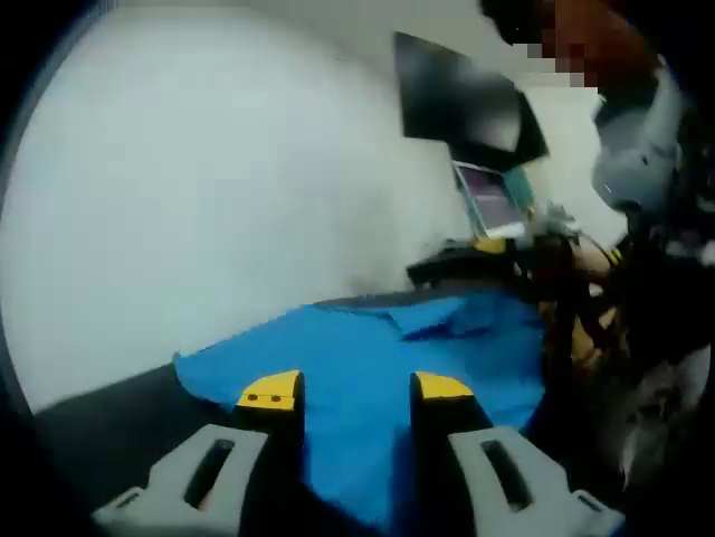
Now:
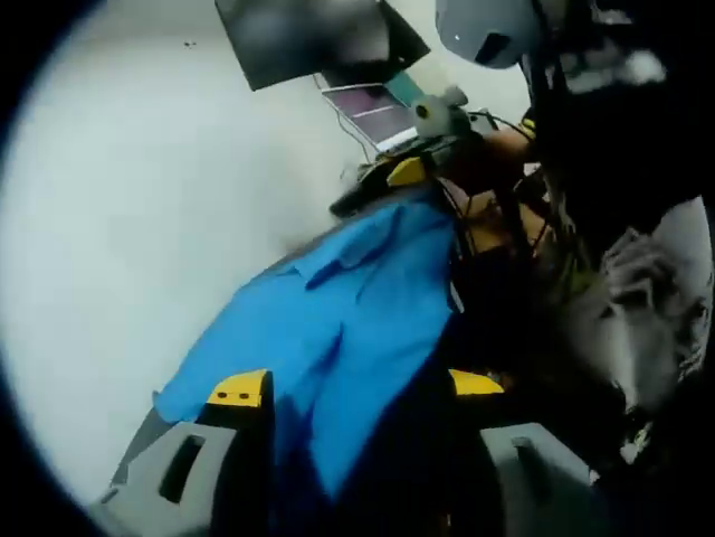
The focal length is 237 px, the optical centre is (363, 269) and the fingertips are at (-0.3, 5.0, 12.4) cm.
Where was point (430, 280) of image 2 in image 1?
[522, 373]
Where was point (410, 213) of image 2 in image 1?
[510, 305]
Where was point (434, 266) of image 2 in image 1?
[525, 361]
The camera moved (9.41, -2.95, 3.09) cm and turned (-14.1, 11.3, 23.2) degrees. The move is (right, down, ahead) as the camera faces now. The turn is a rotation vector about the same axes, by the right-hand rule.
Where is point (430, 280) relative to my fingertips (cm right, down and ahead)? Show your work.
In image 1: (522, 373)
Lens distortion: too large to triangulate
Depth ≈ 18.2 cm
Right of the camera ≈ 5.3 cm
Down from the camera ≈ 0.9 cm
From the fingertips = (right, down, depth) - fingertips = (5.3, 0.9, 18.2) - (-0.3, 5.0, 12.4) = (5.6, -4.1, 5.8) cm
Between the fingers? no
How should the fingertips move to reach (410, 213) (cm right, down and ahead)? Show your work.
In image 1: (510, 305)
Lens distortion: too large to triangulate
Depth ≈ 29.9 cm
Right of the camera ≈ 6.2 cm
Down from the camera ≈ -7.3 cm
From the fingertips = (right, down, depth) - fingertips = (6.2, -7.3, 29.9) - (-0.3, 5.0, 12.4) = (6.5, -12.3, 17.5) cm
Between the fingers? no
